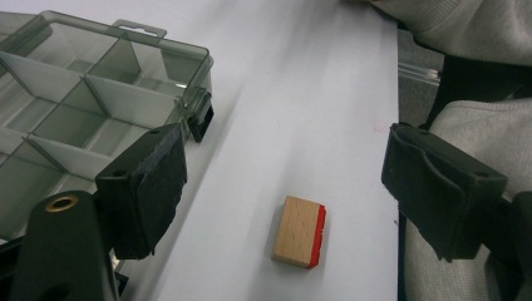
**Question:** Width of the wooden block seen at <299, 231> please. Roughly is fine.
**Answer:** about 25 millimetres

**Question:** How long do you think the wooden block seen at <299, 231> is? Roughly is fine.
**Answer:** about 36 millimetres

